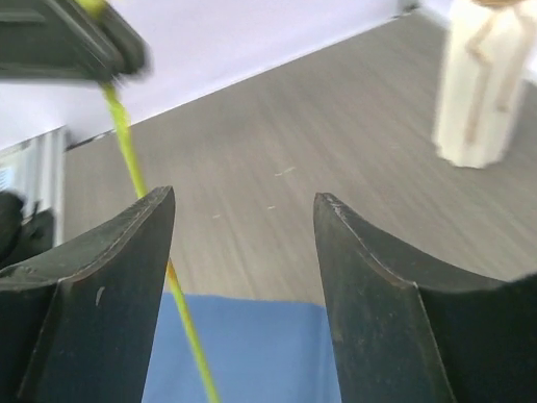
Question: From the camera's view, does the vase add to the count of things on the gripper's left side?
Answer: No

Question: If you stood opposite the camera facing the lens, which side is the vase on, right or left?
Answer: Left

